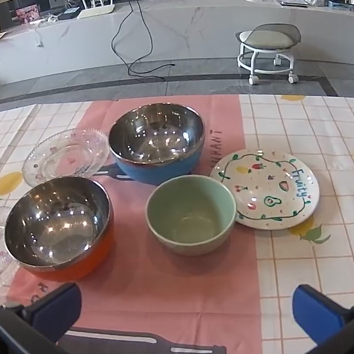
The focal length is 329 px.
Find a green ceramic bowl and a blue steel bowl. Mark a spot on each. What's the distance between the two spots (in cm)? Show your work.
Green ceramic bowl: at (191, 214), depth: about 40.2 cm
Blue steel bowl: at (155, 142), depth: about 45.4 cm
Offset in the image plane: about 11.1 cm
Depth offset = 45.4 - 40.2 = 5.2 cm
Distance = sqrt(offset in the image plane^2 + depth offset^2) = sqrt(11.1^2 + 5.2^2) = 12.3 cm
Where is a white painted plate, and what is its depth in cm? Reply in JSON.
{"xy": [265, 188], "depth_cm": 43.3}
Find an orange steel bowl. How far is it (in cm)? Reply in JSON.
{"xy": [59, 223], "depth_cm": 37.7}
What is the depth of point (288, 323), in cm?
31.6
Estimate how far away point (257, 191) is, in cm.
43.0
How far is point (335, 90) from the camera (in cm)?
139.2
